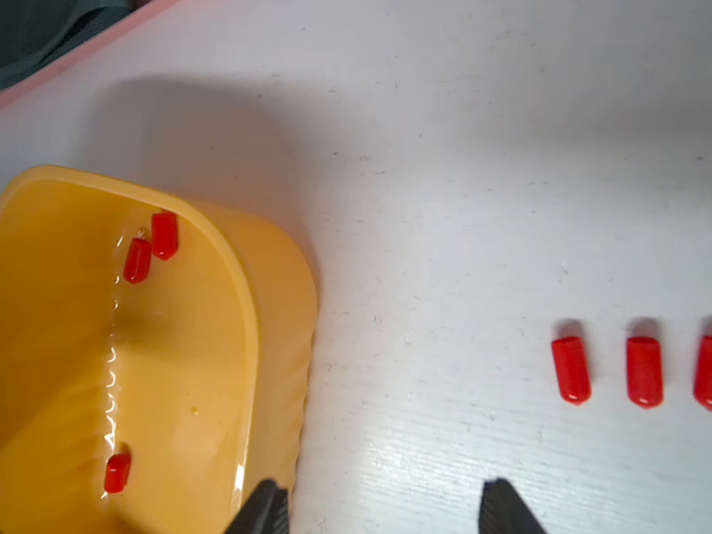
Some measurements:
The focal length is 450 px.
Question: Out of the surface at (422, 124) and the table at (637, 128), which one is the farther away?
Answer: The surface at (422, 124)

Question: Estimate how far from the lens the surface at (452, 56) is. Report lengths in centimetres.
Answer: Approximately 18.5 centimeters

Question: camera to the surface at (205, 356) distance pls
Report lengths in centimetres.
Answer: Approximately 25.6 centimeters

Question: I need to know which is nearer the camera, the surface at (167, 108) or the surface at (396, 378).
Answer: The surface at (396, 378)

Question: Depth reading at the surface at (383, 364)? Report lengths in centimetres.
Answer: Approximately 21.3 centimeters

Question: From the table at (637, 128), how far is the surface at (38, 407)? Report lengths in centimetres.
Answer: Approximately 31.5 centimeters

